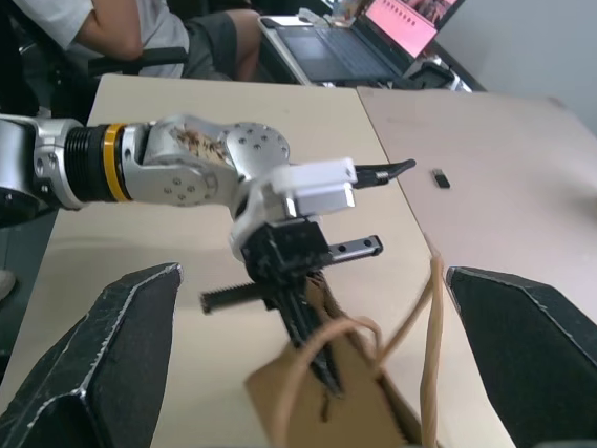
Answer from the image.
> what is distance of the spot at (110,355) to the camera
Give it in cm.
I'd estimate 6.3 cm.
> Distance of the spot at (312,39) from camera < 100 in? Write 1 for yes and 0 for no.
1
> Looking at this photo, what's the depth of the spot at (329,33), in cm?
About 115.0 cm.
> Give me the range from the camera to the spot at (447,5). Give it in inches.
I'd estimate 37.7 in.
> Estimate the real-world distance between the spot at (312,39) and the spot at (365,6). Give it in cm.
I'd say 23.5 cm.
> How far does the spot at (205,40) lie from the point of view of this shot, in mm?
Roughly 1027 mm.
